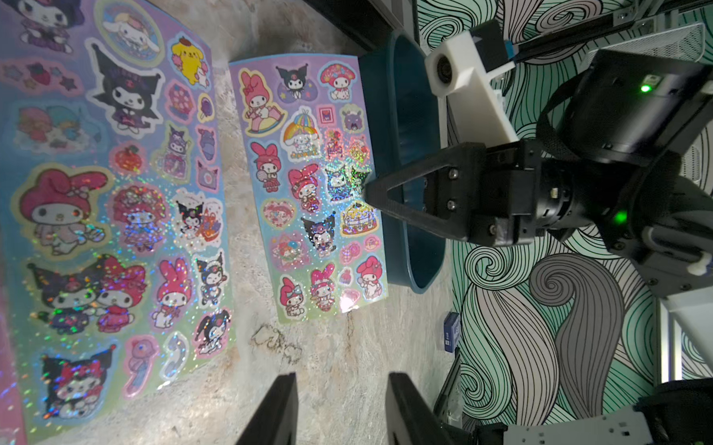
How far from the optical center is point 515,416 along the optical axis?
0.732 meters

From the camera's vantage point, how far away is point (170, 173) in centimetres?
13.4

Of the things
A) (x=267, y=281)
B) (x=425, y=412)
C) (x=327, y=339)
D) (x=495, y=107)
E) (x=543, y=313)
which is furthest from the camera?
(x=543, y=313)

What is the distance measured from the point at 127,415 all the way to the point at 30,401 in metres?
0.037

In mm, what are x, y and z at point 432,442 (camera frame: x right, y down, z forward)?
(18, 49, 63)

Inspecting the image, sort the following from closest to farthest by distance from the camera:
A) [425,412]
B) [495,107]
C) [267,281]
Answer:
[425,412] < [267,281] < [495,107]

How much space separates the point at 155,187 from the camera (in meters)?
0.127

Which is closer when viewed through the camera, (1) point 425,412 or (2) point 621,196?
(1) point 425,412

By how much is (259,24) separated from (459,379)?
857mm

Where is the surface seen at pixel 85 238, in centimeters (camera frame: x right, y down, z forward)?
(-11.2, 0.6, 10.5)

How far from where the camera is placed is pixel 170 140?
0.135m

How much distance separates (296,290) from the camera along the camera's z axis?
191 millimetres

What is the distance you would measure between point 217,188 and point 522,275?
0.782 metres

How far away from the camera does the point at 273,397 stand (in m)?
0.078

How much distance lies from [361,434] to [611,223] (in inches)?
12.03

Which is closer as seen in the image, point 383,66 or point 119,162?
point 119,162

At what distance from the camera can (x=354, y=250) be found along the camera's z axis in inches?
7.80

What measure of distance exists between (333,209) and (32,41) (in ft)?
0.496

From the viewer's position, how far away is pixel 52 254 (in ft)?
0.319

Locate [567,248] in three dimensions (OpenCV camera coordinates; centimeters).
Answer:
(51.0, 6.0, 68.0)

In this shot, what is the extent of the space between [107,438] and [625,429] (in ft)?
1.737

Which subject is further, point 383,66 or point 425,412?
point 383,66

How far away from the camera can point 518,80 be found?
2.361 ft
